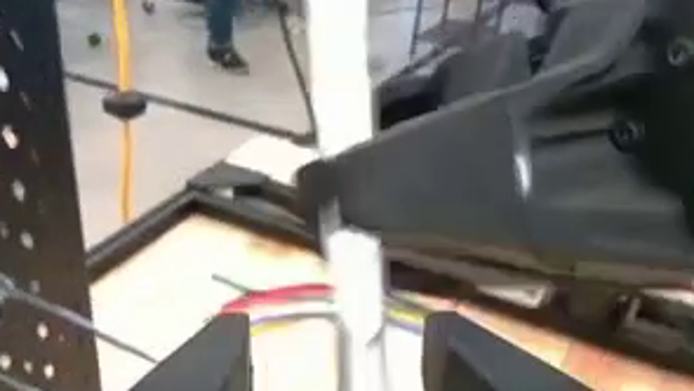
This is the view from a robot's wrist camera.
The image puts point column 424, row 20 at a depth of 4.497 m.
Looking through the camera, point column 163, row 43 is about 4.212 m away.
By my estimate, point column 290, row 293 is 0.633 m from the camera.
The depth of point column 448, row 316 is 0.105 m.
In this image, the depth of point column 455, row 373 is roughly 0.093 m.
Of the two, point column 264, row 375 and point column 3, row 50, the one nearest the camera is point column 3, row 50.
